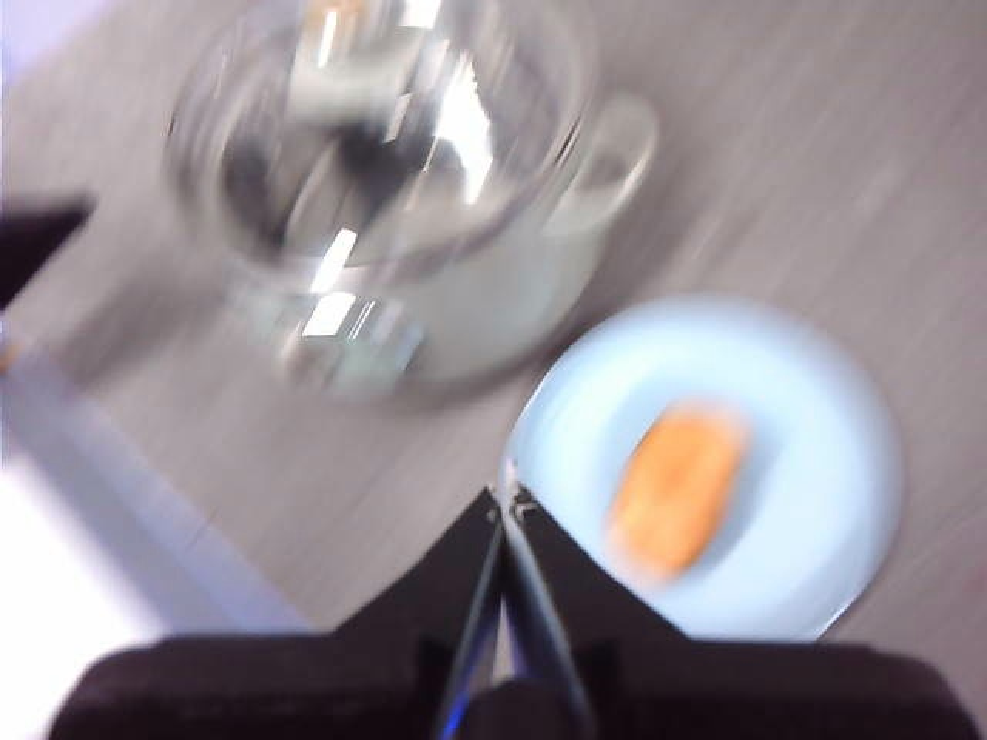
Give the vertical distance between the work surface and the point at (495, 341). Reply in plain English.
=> Measured up from the work surface, the point at (495, 341) is at 0.058 metres.
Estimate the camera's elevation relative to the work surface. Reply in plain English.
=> The camera is 0.399 metres above the work surface.
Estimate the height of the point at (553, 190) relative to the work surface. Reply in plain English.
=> The point at (553, 190) is 0.128 metres above the work surface.
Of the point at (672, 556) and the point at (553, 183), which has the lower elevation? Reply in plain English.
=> The one that's lower is the point at (672, 556).
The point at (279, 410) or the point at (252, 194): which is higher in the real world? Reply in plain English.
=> Of the point at (279, 410) and the point at (252, 194), the point at (252, 194) is higher.
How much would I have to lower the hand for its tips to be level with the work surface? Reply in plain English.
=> The fingertips are 0.271 metres off the work surface.
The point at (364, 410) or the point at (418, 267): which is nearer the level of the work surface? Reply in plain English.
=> The one that's lower is the point at (364, 410).
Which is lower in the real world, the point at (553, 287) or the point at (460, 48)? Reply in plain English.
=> Of the point at (553, 287) and the point at (460, 48), the point at (553, 287) is lower.
